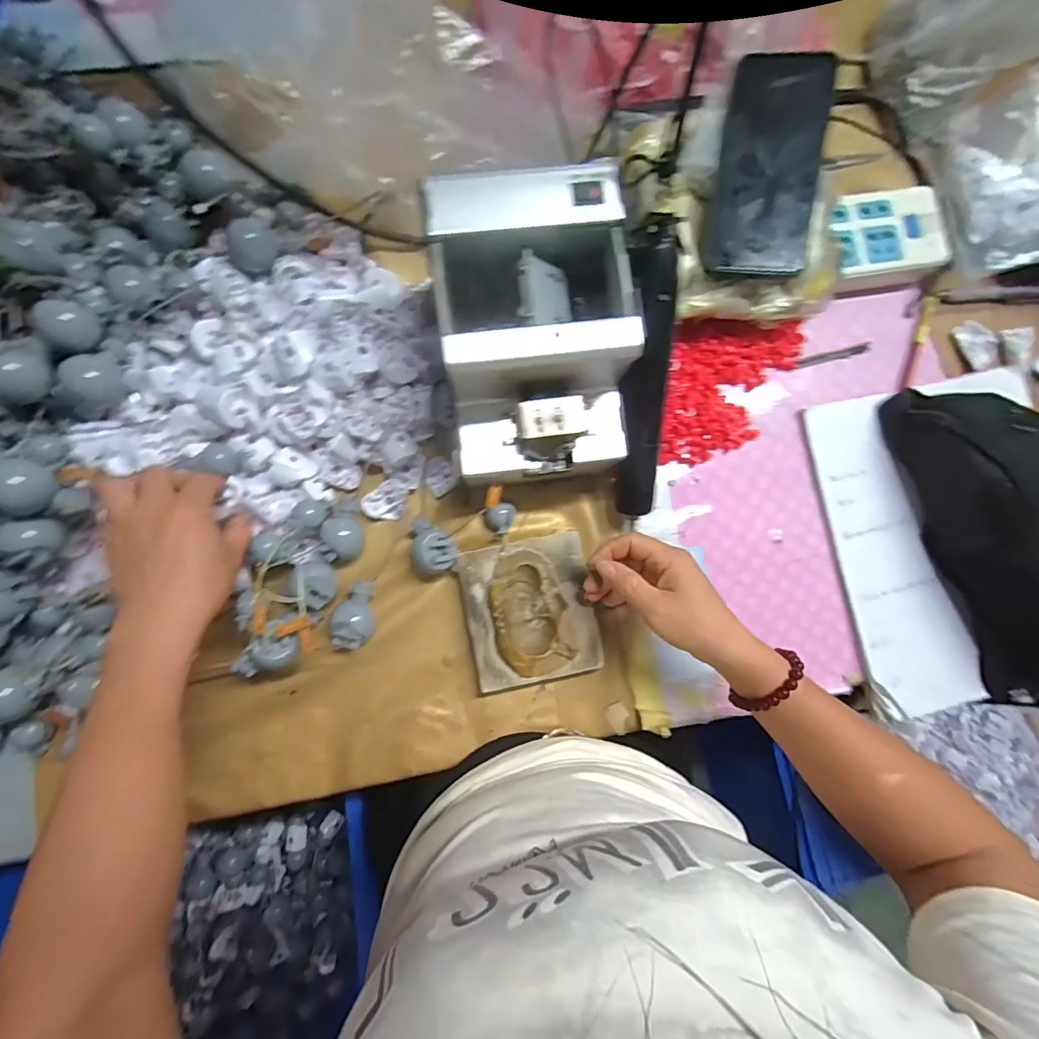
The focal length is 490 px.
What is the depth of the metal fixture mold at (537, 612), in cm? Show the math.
Opposite edges: (514, 542), (544, 683)
Physical size parallel to the image plane ≈ 11.9 cm
Size in pixels = √((544 − 514)² + (683 − 542)²) = 144 px
Depth = focal length × physical size ÷ size in pixels = 490 × 11.9 ÷ 144 = 40.5 cm
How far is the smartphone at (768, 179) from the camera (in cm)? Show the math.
Opposite edges: (788, 53), (747, 279)
Physical size parallel to the image plane ≈ 17.9 cm
Size in pixels = √((788 − 747)² + (279 − 53)²) = 230 px
Depth = focal length × physical size ÷ size in pixels = 490 × 17.9 ÷ 230 = 38.1 cm
